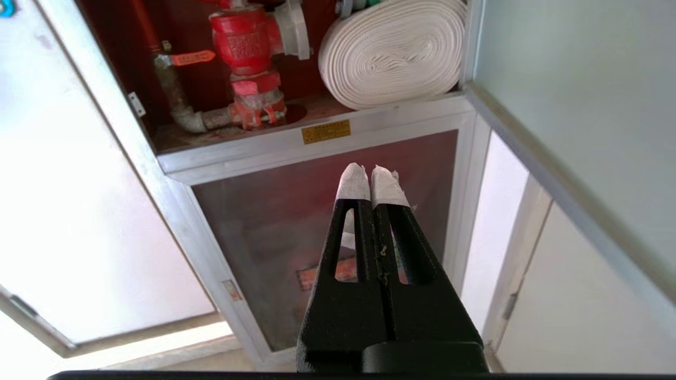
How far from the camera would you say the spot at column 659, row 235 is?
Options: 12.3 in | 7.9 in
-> 12.3 in
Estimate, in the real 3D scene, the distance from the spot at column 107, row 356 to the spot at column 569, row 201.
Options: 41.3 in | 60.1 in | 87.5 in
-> 60.1 in
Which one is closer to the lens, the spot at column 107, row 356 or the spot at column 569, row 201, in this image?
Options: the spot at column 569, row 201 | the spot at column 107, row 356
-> the spot at column 569, row 201
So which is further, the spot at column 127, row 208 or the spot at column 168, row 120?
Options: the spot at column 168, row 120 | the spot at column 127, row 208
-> the spot at column 127, row 208
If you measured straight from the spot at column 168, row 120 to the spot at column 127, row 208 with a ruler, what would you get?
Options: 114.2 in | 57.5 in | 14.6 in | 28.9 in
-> 14.6 in
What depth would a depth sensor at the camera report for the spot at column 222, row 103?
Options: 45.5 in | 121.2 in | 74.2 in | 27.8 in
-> 27.8 in
